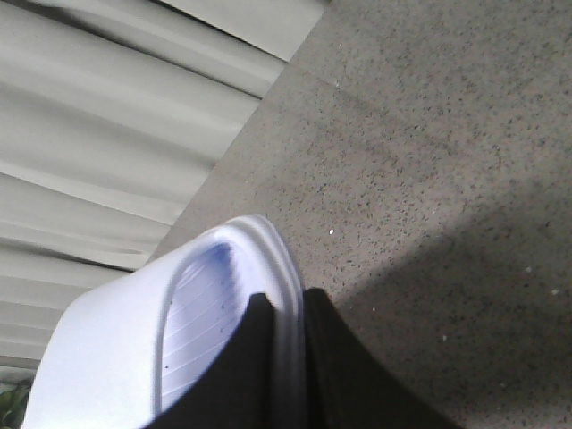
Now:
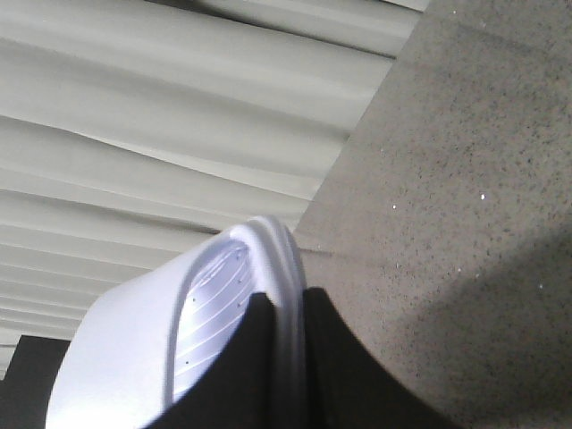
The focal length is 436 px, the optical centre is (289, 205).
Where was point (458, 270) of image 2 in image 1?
hidden
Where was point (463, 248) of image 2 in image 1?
[314, 276]
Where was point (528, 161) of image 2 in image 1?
[367, 204]
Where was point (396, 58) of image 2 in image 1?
[262, 99]
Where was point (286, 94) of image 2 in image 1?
[153, 117]
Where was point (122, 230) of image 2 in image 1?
out of view
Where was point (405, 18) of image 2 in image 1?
[270, 64]
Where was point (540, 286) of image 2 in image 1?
[373, 309]
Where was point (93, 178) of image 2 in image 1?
out of view
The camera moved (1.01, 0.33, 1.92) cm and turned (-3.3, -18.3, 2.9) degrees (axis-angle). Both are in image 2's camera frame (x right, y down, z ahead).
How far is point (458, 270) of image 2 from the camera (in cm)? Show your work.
Match in image 1: hidden, so can't triangulate
Depth by eye ~ 35.6 cm
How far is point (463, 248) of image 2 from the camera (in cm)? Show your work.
Match in image 1: (314, 276)
Lens distortion: small
Without the rotation = (314, 276) rotated by (3.3, 18.3, -2.9) degrees = (464, 249)
Shift in x = 464 - 463 = 1 px, too small to triangulate
Depth by eye ~ 35.6 cm
